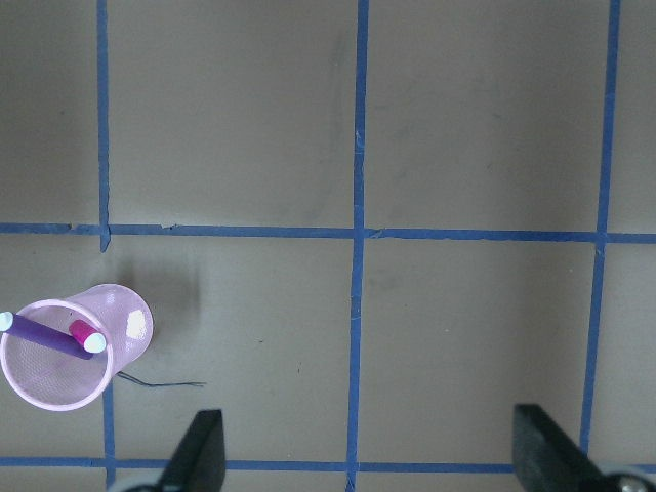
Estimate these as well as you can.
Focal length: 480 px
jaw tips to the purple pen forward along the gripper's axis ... 0.177 meters
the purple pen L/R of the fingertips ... Left
